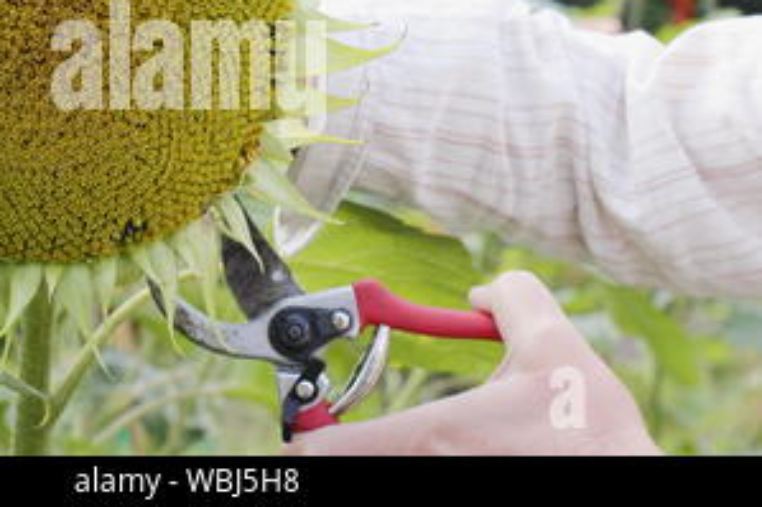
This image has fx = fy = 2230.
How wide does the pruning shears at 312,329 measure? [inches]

Around 2.6 inches.

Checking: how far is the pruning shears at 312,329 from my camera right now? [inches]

Around 38.5 inches.

